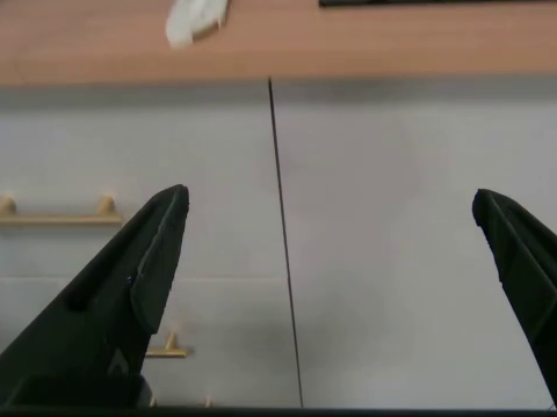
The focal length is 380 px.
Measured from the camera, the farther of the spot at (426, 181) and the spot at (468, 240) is the spot at (468, 240).
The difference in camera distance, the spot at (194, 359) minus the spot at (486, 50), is 36.1 cm.
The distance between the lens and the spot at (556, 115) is 25.6 cm.
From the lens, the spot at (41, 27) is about 27.1 cm away.
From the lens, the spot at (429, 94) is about 24.9 cm away.
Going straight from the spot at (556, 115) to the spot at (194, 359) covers 54.3 cm.
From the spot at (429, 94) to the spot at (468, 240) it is 17.6 cm.
